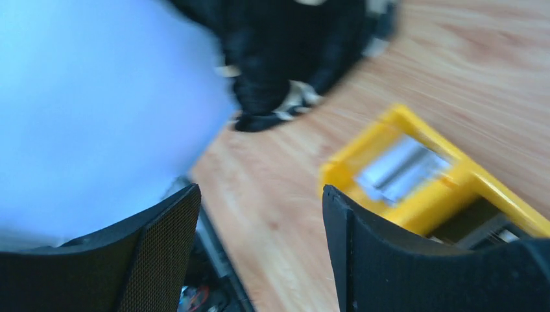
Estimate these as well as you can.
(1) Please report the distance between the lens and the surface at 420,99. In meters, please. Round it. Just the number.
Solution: 0.44
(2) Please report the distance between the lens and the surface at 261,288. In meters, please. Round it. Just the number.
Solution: 0.48
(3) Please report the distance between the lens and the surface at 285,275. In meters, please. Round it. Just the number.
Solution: 0.47
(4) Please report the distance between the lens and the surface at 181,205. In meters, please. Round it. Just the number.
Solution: 0.12
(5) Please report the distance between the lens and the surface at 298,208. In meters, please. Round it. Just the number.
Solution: 0.50
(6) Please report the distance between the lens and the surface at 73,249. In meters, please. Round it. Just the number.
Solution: 0.06
